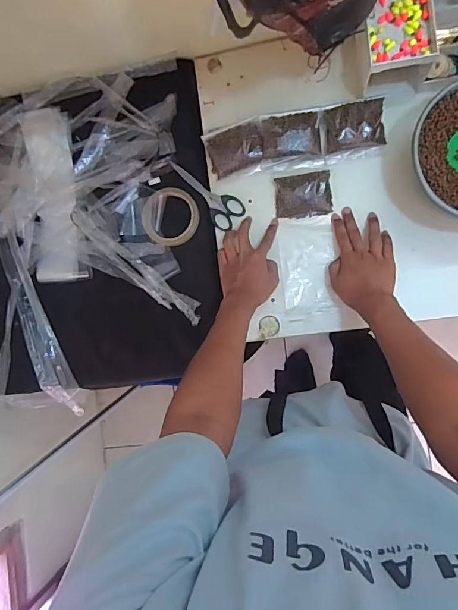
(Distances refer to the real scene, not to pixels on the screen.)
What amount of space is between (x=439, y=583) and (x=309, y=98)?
682 mm

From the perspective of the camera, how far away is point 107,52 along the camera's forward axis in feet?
2.236

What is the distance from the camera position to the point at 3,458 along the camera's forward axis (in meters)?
1.023

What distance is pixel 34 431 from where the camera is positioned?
1.128 metres

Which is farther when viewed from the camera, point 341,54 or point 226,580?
point 341,54

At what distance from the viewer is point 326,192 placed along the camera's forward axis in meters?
0.660

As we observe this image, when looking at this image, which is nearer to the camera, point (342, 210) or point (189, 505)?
point (189, 505)

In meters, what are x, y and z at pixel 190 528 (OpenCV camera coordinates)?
(-0.026, 0.152, 0.279)

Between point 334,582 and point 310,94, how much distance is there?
690mm

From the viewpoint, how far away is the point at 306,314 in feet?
2.169

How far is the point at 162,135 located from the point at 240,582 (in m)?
0.627

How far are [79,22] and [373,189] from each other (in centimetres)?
52.3

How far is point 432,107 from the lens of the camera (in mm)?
558

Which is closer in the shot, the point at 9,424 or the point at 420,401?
the point at 420,401

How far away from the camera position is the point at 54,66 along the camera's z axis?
2.226 feet

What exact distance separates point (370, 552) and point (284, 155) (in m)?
0.554

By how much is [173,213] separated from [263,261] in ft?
0.592

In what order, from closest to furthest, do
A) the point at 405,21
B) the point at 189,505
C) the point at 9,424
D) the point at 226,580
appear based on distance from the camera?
the point at 226,580
the point at 189,505
the point at 405,21
the point at 9,424

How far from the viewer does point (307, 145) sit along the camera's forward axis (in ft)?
2.112

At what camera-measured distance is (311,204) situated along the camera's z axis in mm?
664

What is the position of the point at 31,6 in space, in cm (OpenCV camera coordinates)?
(-27.7, -41.8, 57.5)

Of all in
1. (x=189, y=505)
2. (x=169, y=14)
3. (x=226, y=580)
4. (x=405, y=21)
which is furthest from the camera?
(x=169, y=14)

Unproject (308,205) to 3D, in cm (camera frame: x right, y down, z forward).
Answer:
(12.9, -16.2, 66.6)
